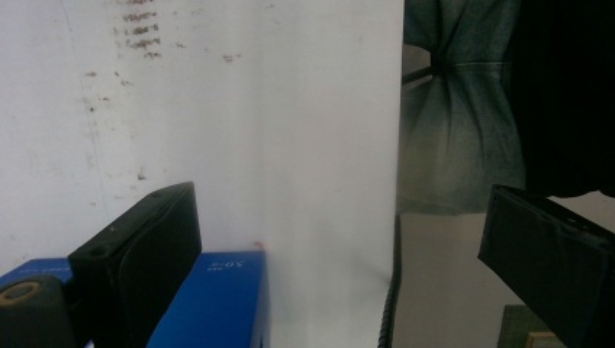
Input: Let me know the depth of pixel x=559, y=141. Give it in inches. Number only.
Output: 15.0
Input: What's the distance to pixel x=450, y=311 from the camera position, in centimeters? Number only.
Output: 118.0
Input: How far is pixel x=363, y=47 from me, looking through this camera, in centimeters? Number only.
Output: 29.4
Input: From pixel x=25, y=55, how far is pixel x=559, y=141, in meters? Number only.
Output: 0.572
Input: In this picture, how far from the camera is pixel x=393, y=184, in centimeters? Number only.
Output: 32.7
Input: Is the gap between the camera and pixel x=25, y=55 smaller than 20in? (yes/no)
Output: yes
